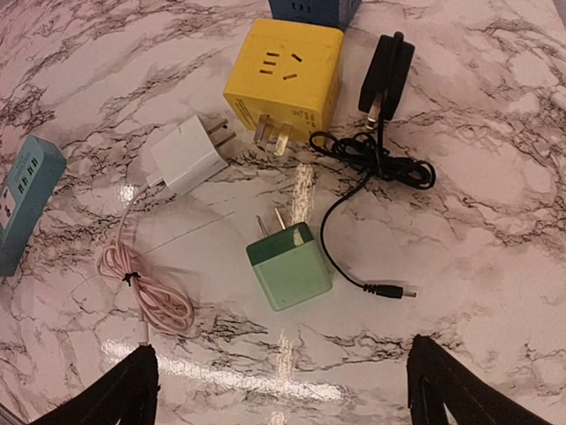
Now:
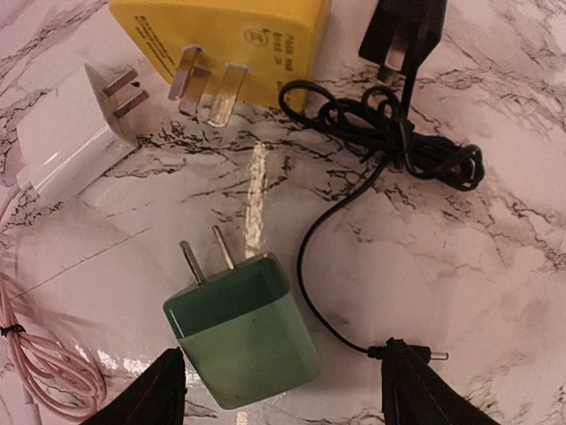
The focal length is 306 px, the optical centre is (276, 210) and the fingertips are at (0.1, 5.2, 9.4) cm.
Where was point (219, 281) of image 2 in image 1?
[277, 234]
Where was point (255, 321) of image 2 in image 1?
[296, 253]
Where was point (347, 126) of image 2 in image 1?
[346, 154]
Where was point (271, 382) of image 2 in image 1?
[302, 292]
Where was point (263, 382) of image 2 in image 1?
[298, 291]
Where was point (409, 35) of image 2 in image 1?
[381, 100]
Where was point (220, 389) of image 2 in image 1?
[274, 295]
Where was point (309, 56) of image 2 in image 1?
[322, 121]
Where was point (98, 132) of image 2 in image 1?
[206, 154]
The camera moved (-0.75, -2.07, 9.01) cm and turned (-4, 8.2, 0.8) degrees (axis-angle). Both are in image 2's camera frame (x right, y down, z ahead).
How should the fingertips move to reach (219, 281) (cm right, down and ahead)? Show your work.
Match in image 1: (277, 234)
Lens distortion: small
With the camera's turn undone = (277, 234) rotated by (4, -8.2, -0.8) degrees = (233, 213)
Parallax in y = 213 - 281 = -68 px
Pixels from centre = 213 - 210 = 3 px
Depth = (focal length * move down - pixels from centre * move ahead) / parallax = (306 * (-2.07) - 3 * 9.01) / (-68) = (-633.42 - 27.03) / (-68) = -660.45 / (-68) = 9.7 cm
Right of the camera = (x - centre x) * depth / focal length = (219 - 276) * 9.7 / 306 = -1.8 cm
Down from the camera = (y - centre y) * depth / focal length = (281 - 210) * 9.7 / 306 = 2.3 cm
From the fingertips = (right, down, depth) - fingertips = (-1.8, 2.3, 9.7) - (0.1, 5.2, 9.4) = (-1.9, -2.9, 0.3) cm
Is that point where the fingertips would close? no
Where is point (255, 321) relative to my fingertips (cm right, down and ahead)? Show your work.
Match in image 1: (296, 253)
Lens distortion: small
With the camera's turn undone = (296, 253) rotated by (4, -8.2, -0.8) degrees = (253, 231)
Parallax in y = 231 - 321 = -90 px
Pixels from centre = 231 - 210 = 21 px
Depth = (focal length * move down - pixels from centre * move ahead) / parallax = (306 * (-2.07) - 21 * 9.01) / (-90) = (-633.42 - 189.21) / (-90) = -822.63 / (-90) = 9.1 cm
Right of the camera ~ -0.6 cm
Down from the camera ~ 3.5 cm
From the fingertips = (right, down, depth) - fingertips = (-0.6, 3.5, 9.1) - (0.1, 5.2, 9.4) = (-0.7, -1.7, -0.3) cm
Is that point where the fingertips would close? maybe
